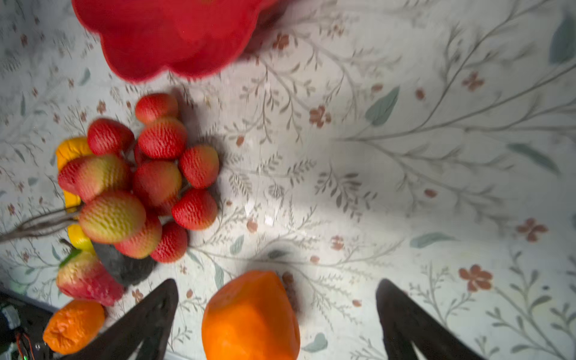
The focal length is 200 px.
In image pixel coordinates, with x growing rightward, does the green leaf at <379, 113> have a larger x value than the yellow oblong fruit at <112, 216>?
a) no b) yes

b

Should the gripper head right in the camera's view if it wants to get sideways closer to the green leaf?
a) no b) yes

b

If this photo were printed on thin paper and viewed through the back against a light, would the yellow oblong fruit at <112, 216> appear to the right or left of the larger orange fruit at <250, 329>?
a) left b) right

b

